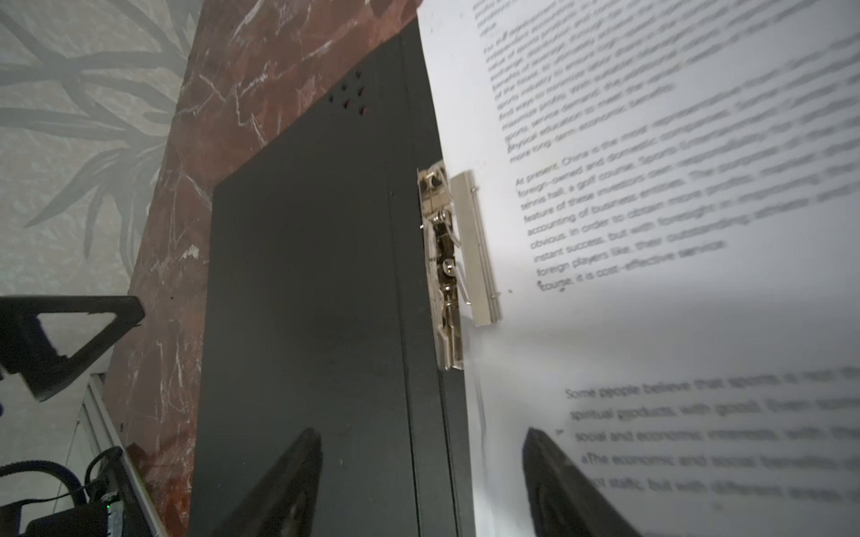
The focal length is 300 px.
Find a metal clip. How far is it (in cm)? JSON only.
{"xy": [443, 196], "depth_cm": 15.5}
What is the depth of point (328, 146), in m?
0.223
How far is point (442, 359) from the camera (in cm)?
14.2
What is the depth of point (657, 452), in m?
0.095
